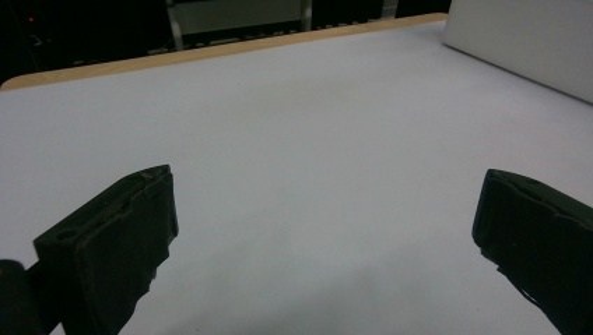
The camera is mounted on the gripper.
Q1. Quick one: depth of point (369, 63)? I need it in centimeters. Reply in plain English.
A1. Looks like 39.6 centimeters.

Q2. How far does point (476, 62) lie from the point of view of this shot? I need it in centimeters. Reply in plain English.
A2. Approximately 40.9 centimeters.

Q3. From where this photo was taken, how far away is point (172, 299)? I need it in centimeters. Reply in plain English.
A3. Roughly 15.8 centimeters from the viewpoint.

